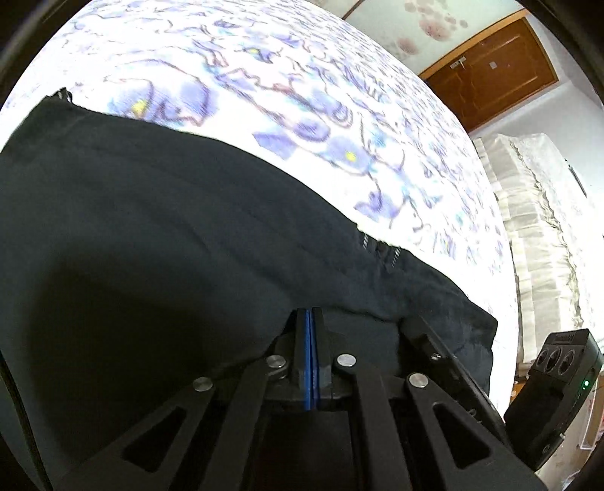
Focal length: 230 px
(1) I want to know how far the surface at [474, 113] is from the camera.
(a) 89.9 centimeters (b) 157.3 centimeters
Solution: (b)
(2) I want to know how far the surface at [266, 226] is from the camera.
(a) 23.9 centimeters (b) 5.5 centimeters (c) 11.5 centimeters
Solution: (c)
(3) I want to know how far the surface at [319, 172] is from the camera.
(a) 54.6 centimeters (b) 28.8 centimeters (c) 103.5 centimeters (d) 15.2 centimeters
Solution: (d)
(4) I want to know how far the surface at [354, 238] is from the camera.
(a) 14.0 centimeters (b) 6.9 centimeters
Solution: (a)
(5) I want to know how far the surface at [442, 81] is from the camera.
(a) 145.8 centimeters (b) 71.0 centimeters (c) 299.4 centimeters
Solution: (a)
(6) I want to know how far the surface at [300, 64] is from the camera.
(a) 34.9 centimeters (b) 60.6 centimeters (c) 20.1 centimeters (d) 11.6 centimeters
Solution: (c)
